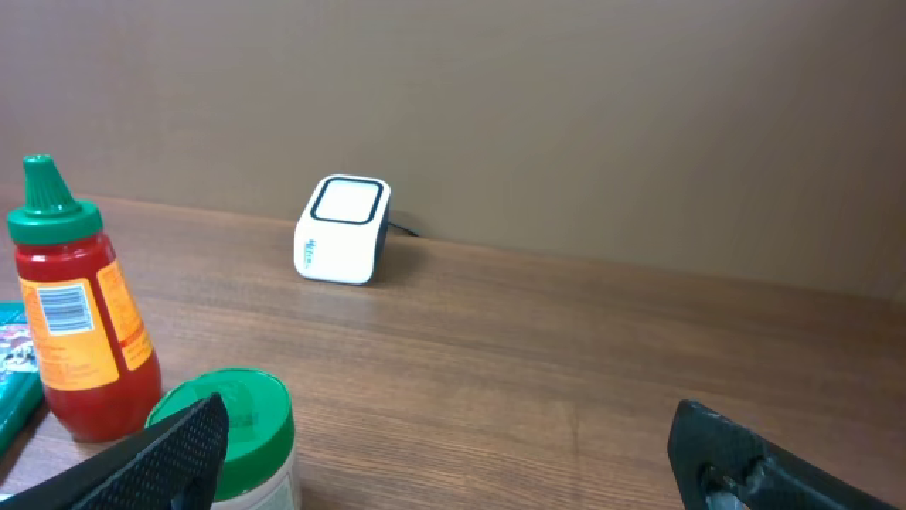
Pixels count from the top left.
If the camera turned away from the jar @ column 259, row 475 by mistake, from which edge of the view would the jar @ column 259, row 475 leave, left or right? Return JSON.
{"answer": "left"}
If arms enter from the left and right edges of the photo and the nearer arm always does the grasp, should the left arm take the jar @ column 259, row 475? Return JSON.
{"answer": "yes"}
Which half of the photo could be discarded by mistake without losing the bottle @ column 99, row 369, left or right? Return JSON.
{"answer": "right"}
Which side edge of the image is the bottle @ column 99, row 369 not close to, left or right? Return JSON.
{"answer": "right"}
